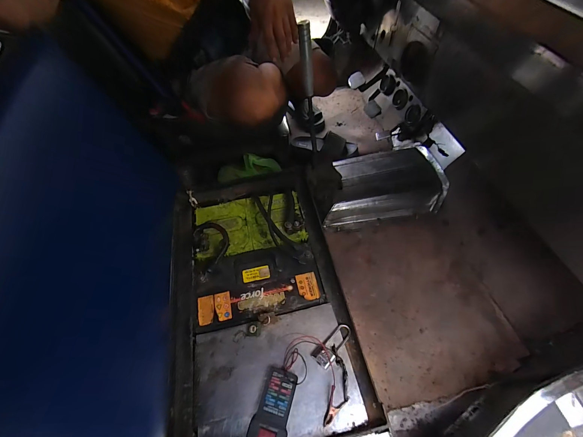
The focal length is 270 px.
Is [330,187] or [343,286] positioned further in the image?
[330,187]

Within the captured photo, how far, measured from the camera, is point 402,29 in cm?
72.9

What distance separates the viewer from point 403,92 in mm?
782

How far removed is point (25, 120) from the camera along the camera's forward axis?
0.384m

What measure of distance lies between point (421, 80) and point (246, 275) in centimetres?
67.4

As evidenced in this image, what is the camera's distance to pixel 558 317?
630 mm

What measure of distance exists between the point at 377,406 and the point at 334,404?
0.259ft

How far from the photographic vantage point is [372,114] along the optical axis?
1.037 m

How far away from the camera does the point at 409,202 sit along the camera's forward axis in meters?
0.948

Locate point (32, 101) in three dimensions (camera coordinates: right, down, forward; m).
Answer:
(-0.378, -0.171, 0.396)

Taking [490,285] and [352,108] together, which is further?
[352,108]

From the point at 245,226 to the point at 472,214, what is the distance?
70.5cm

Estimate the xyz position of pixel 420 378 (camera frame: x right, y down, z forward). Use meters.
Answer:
(0.331, 0.412, 0.697)

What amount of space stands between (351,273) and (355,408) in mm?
417

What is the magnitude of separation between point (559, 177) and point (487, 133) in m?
0.244

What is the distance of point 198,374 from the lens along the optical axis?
547 mm

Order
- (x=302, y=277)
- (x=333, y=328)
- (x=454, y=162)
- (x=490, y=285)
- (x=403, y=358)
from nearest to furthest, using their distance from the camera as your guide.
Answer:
1. (x=333, y=328)
2. (x=302, y=277)
3. (x=403, y=358)
4. (x=490, y=285)
5. (x=454, y=162)

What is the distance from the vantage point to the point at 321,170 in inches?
37.17

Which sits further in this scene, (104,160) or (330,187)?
(330,187)

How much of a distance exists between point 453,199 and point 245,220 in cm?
68.7

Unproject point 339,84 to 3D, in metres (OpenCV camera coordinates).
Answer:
(0.235, -0.657, 1.331)

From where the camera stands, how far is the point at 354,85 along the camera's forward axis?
1.131 m

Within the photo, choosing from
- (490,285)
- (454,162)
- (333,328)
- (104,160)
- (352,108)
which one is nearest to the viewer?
(104,160)
